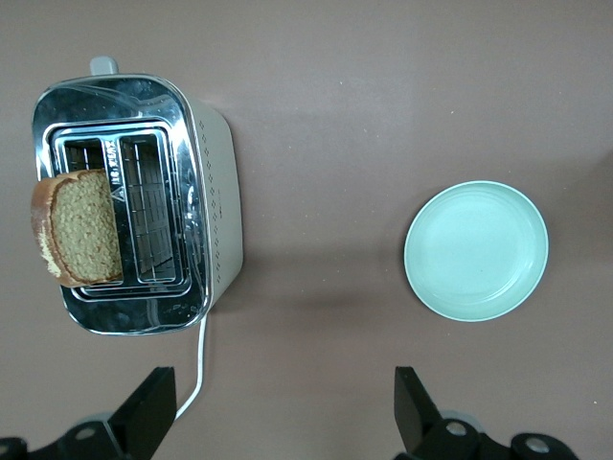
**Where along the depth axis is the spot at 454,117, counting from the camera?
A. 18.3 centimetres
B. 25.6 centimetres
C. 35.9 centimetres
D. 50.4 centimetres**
D

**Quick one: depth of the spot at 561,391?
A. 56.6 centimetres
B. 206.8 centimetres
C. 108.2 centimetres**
A

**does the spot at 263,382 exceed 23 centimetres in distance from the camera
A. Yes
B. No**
A

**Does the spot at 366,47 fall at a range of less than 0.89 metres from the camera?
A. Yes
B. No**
A

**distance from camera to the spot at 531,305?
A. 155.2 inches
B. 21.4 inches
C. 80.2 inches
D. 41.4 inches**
B

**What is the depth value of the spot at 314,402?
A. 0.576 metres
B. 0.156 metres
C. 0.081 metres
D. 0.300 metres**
A

